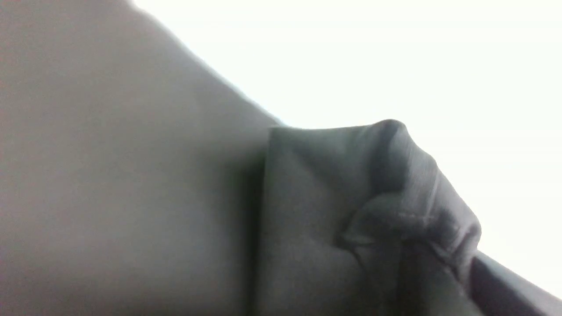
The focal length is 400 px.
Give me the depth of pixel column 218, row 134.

Its depth is about 199 mm.

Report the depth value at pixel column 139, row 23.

It's roughly 201 mm from the lens.

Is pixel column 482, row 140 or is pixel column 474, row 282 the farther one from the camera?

Farther: pixel column 482, row 140

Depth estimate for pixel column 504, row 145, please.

It's roughly 291 mm from the lens.

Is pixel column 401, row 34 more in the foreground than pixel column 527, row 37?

Yep

